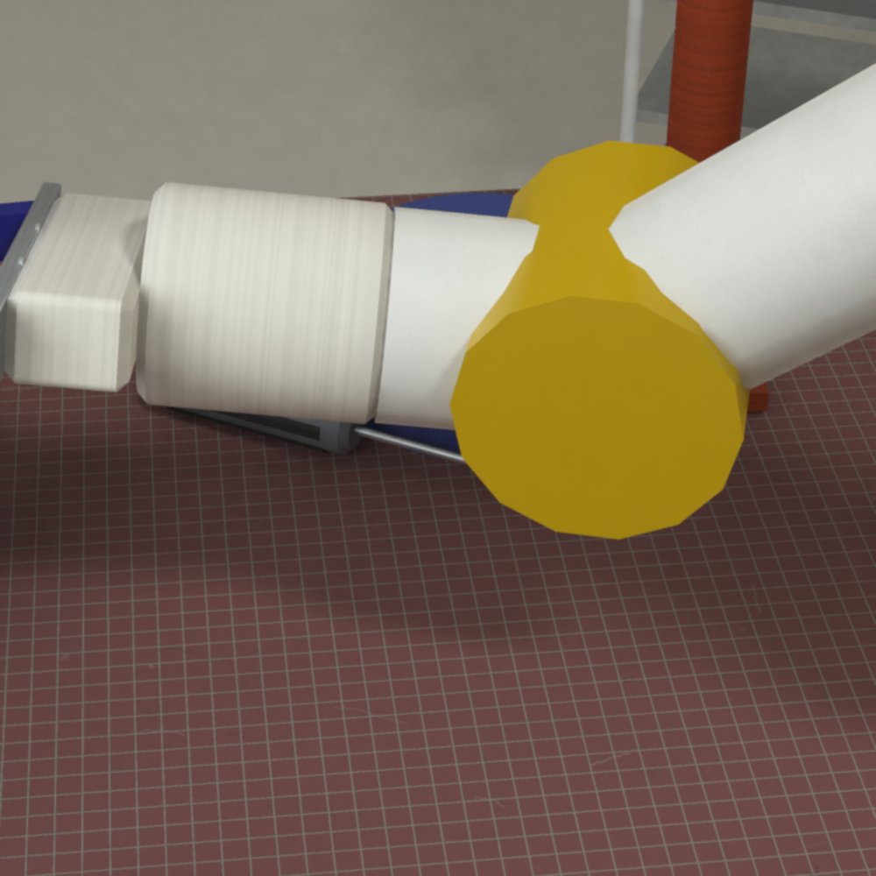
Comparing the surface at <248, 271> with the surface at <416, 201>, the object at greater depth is the surface at <416, 201>.
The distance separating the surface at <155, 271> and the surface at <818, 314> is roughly 18.8 cm.
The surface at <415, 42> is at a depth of 310.1 cm.
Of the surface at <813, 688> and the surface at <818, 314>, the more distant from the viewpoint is the surface at <813, 688>.
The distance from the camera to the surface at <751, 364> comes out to 66.2 cm.
